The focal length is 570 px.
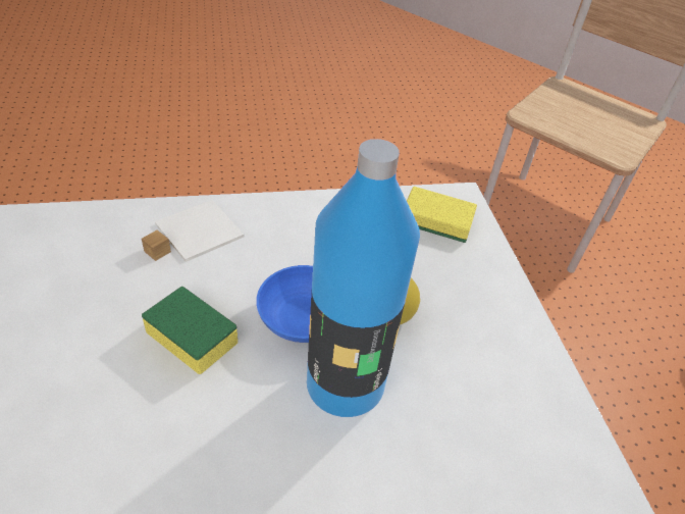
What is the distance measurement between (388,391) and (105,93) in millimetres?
2399

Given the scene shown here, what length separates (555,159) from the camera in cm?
251.4

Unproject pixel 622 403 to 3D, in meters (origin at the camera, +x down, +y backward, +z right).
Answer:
(0.429, -1.641, 0.821)

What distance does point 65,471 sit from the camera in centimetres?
55.4

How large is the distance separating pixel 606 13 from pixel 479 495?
1.816 metres

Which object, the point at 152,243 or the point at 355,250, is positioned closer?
the point at 355,250

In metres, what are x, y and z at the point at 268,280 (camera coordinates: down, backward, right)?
(0.029, -0.697, -0.088)

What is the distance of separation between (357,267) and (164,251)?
1.273 ft

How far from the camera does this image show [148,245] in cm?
74.0

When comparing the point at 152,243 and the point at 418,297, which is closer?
the point at 418,297

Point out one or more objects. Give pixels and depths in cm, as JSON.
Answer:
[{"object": "bottle", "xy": [360, 284], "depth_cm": 46.3}, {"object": "sponge", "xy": [191, 329], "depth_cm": 63.8}, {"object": "block", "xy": [156, 245], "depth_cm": 73.9}]

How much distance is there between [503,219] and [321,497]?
5.902 feet

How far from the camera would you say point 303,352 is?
0.668 metres

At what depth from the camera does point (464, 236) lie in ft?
2.664

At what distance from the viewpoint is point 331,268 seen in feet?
1.529

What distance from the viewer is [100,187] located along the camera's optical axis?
7.026 feet

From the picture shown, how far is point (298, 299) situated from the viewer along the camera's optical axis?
0.719m
